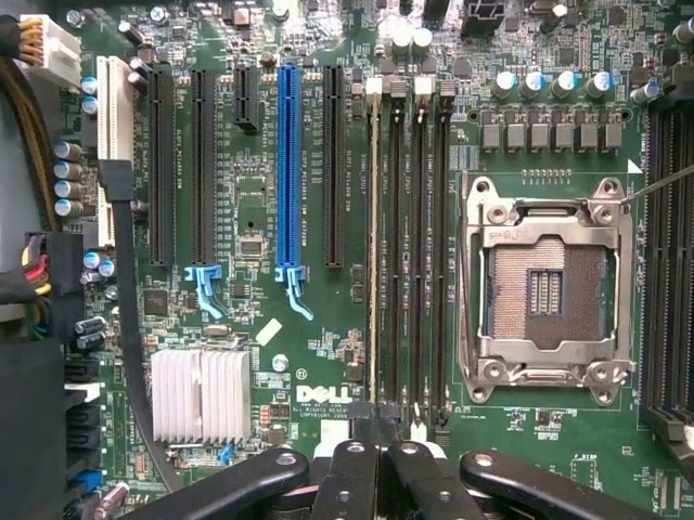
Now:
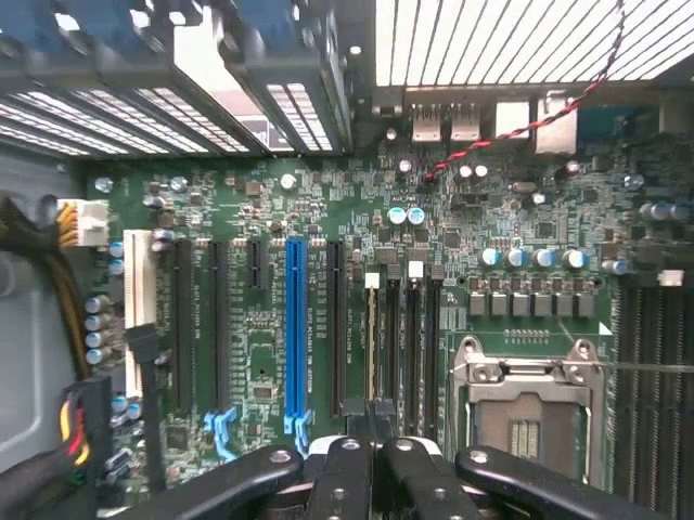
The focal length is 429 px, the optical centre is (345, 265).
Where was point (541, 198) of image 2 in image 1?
[562, 10]
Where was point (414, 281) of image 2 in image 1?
[421, 104]
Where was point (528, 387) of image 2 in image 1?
[549, 229]
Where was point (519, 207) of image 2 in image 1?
[538, 31]
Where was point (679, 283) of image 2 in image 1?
out of view
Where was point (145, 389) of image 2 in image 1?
[119, 238]
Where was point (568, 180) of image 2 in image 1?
[592, 1]
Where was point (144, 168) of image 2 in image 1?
[121, 2]
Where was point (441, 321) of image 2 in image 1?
[451, 160]
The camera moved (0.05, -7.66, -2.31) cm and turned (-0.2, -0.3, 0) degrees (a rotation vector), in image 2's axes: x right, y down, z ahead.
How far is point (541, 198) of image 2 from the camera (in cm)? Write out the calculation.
Same point in image 1: (562, 10)
Lens distortion: small
Corrected for the turn = (562, 10) rotated by (0.2, 0.3, 0) degrees = (565, 7)
Disparity in y = 7 - 198 = -191 px
Pixels from centre = 7 - 265 = -258 px
Depth = (focal length · move down - pixels from centre · move ahead) / disparity = (429 · (-7.66) - (-258) · (-2.31)) / (-191) = (-3286.14 - 595.98) / (-191) = -3882.12 / (-191) = 20.3 cm
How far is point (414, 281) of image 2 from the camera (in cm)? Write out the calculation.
Same point in image 1: (421, 104)
Lens distortion: small
Corrected for the turn = (421, 104) rotated by (0.2, 0.3, 0) degrees = (423, 102)
Disparity in y = 102 - 281 = -179 px
Pixels from centre = 102 - 265 = -163 px
Depth = (focal length · move down - pixels from centre · move ahead) / disparity = (429 · (-7.66) - (-163) · (-2.31)) / (-179) = (-3286.14 - 376.53) / (-179) = -3662.67 / (-179) = 20.5 cm
